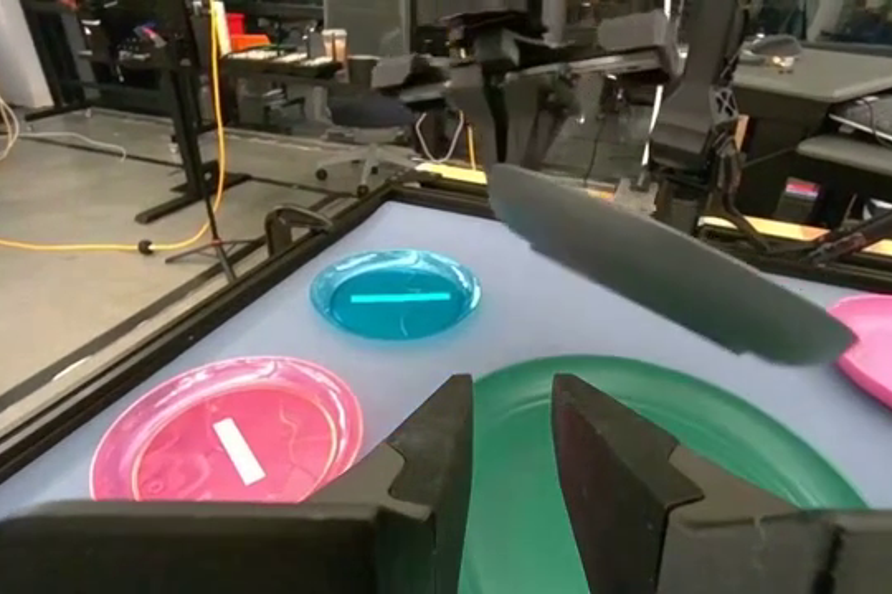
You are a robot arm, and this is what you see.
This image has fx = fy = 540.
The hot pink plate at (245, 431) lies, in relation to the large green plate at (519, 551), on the left side of it in the image.
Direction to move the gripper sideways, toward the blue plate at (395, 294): left.
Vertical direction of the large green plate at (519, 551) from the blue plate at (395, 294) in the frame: down
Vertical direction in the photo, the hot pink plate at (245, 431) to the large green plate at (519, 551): down.
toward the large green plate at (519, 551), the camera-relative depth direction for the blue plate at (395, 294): closer
